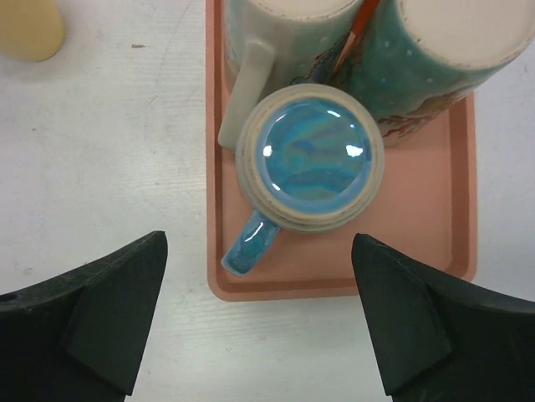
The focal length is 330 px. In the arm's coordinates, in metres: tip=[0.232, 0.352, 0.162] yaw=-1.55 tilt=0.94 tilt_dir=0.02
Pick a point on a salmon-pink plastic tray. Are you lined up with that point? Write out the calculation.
Salmon-pink plastic tray: at (435, 251)
Spot straight below the gripper: (259, 237)
Offset right in the image ~ 0.158 m
Offset up in the image ~ -0.015 m
Image right, in the arm's axes = (cos(yaw), sin(yaw)) = (cos(-1.55), sin(-1.55)) = (0.021, -1.000)
Image up, in the arm's axes = (-sin(yaw), cos(yaw)) = (1.000, 0.021)
Move = offset right * image right + offset up * image up = 0.158 * (0.021, -1.000) + (-0.015) * (1.000, 0.021) = (-0.012, -0.158) m
New position = tip + move = (0.232, 0.352) + (-0.012, -0.158) = (0.220, 0.194) m
Length of the move = sqrt((-0.012)**2 + (-0.158)**2) = 0.158 m
Lined up (within 0.02 m)? 0.158 >= 0.02, so no
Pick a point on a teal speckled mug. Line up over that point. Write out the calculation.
Teal speckled mug: at (443, 50)
Spot straight below the gripper: (259, 237)
Offset right in the image ~ 0.089 m
Offset up in the image ~ 0.092 m
Image right, in the arm's axes = (cos(yaw), sin(yaw)) = (cos(-1.55), sin(-1.55)) = (0.021, -1.000)
Image up, in the arm's axes = (-sin(yaw), cos(yaw)) = (1.000, 0.021)
Move = offset right * image right + offset up * image up = 0.089 * (0.021, -1.000) + 0.092 * (1.000, 0.021) = (0.094, -0.087) m
New position = tip + move = (0.232, 0.352) + (0.094, -0.087) = (0.326, 0.265) m
Length of the move = sqrt(0.094**2 + (-0.087)**2) = 0.128 m
Lined up already (within 0.02 m)? 0.128 >= 0.02, so no
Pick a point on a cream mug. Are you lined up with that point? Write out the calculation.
Cream mug: at (284, 12)
Spot straight below the gripper: (259, 237)
Offset right in the image ~ 0.011 m
Offset up in the image ~ 0.109 m
Image right, in the arm's axes = (cos(yaw), sin(yaw)) = (cos(-1.55), sin(-1.55)) = (0.021, -1.000)
Image up, in the arm's axes = (-sin(yaw), cos(yaw)) = (1.000, 0.021)
Move = offset right * image right + offset up * image up = 0.011 * (0.021, -1.000) + 0.109 * (1.000, 0.021) = (0.109, -0.009) m
New position = tip + move = (0.232, 0.352) + (0.109, -0.009) = (0.341, 0.343) m
Length of the move = sqrt(0.109**2 + (-0.009)**2) = 0.109 m
Lined up (within 0.02 m)? 0.109 >= 0.02, so no
